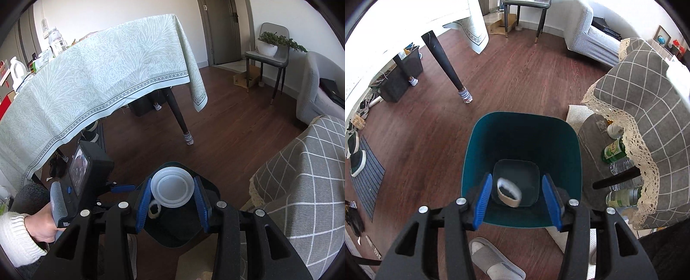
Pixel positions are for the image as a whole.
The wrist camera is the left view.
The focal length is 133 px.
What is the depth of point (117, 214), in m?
0.064
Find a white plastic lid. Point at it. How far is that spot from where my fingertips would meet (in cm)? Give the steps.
Where the fingertips would meet: pixel (173, 181), depth ≈ 12.9 cm
White plastic lid: pixel (171, 187), depth ≈ 12.2 cm
Forward = object depth − fingertip depth = 12.2 − 12.9 = -0.7 cm
Right of the fingertips ≈ -0.1 cm
Down from the fingertips ≈ 0.4 cm
Straight-line distance = √(forward² + right² + down²) = √((-0.7)² + (-0.1)² + 0.4²) = 0.8 cm
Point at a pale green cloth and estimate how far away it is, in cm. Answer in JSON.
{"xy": [97, 82], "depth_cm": 32.8}
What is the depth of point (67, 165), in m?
0.957
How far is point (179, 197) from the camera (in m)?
0.117
